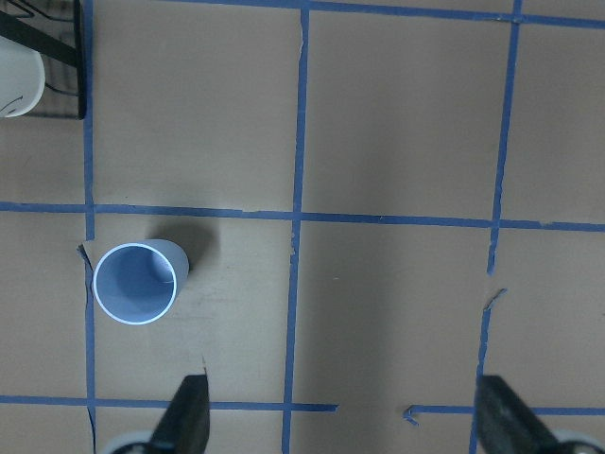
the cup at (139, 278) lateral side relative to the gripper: Left.
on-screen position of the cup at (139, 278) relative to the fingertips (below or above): Above.
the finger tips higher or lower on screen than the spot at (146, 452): Higher.
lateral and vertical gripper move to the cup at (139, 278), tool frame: Left 0.202 m / down 0.036 m.
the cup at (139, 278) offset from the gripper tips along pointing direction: 0.339 m.
